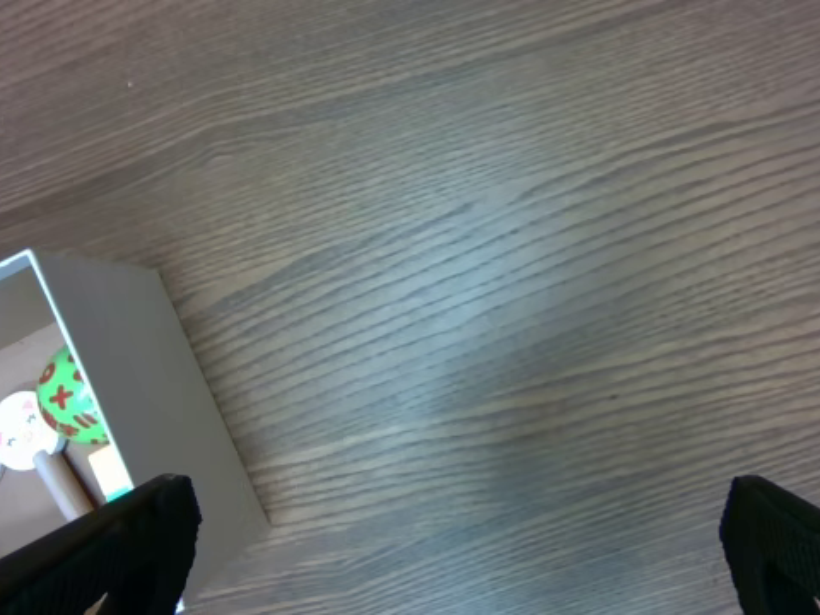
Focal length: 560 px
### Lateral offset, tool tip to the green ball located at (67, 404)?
My estimate is 20.9 cm to the left.

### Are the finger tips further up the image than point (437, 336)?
No.

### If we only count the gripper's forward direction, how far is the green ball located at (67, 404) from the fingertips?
Something like 17.5 cm.

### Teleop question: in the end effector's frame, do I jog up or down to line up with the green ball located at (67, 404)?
It's down in the gripper's frame.

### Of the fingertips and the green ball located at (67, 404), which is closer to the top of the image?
The green ball located at (67, 404) is nearer the top of the image than the fingertips.

